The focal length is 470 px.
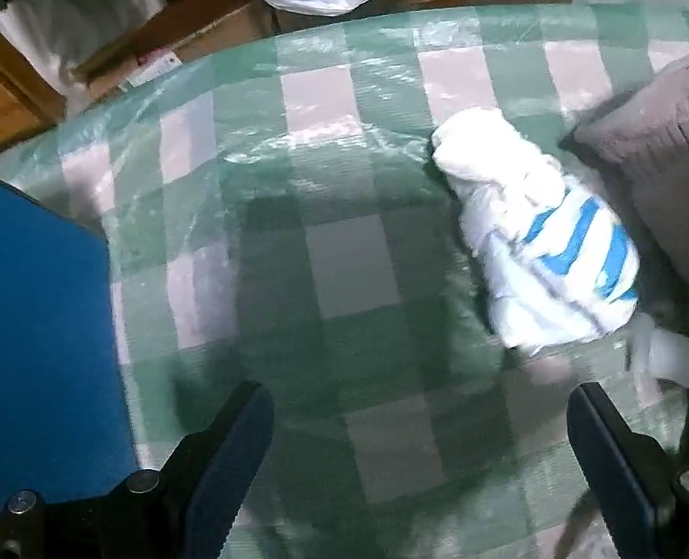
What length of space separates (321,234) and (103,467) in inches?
4.85

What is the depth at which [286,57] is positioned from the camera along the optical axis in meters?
0.18

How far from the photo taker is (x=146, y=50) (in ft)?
1.79

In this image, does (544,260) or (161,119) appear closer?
(544,260)

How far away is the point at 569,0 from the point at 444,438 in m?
0.49

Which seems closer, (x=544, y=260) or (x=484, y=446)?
(x=544, y=260)

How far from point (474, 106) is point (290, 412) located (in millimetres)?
142

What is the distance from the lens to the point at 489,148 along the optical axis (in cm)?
14.5

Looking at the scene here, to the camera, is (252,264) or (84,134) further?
(84,134)

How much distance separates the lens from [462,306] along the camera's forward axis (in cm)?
17.0

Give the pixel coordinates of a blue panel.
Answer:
(5, 321)

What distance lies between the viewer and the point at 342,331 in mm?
166

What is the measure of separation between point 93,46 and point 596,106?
2.021 feet

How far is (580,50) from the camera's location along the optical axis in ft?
0.58

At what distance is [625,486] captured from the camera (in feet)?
0.23

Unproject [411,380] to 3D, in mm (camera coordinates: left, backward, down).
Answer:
(-24, -164, 37)

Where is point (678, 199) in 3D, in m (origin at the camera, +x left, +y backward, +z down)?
(-0.124, -0.139, -0.030)

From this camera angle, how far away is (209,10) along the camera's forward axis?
1.663 feet
